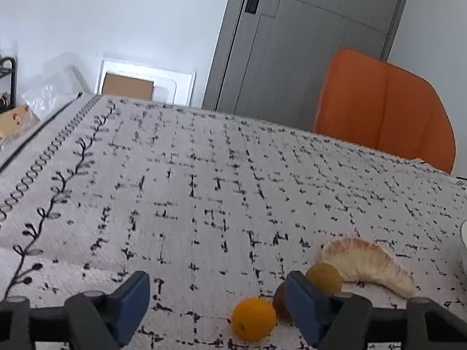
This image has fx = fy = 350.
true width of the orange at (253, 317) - 2.5 centimeters
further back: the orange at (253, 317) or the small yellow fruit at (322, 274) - the small yellow fruit
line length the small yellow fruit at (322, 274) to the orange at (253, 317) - 6.5 centimeters
